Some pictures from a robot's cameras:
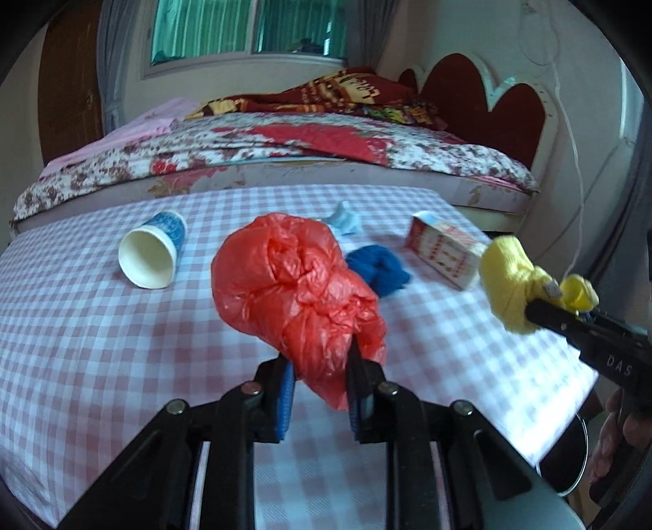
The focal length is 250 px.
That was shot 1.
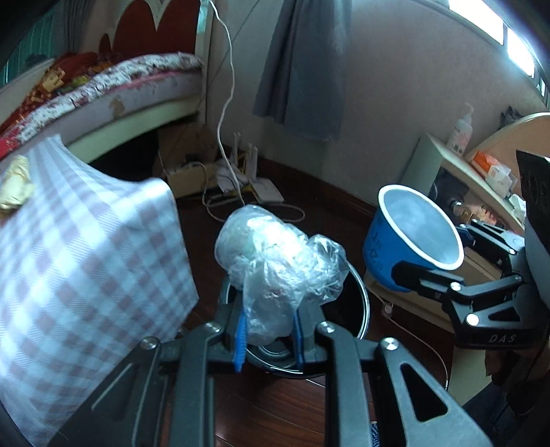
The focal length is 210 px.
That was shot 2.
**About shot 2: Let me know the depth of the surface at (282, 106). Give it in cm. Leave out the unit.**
57.8

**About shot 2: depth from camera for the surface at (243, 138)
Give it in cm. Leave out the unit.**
90.3

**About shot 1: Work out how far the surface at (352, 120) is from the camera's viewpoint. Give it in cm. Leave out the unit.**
87.8

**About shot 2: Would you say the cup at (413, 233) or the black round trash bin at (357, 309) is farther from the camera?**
black round trash bin

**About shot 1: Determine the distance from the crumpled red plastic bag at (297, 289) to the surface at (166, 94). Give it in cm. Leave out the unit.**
203.7

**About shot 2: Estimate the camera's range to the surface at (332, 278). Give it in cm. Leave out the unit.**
12.1

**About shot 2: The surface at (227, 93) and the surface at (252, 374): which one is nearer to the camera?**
surface at (252, 374)

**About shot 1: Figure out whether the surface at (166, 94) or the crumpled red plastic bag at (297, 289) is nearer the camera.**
crumpled red plastic bag at (297, 289)

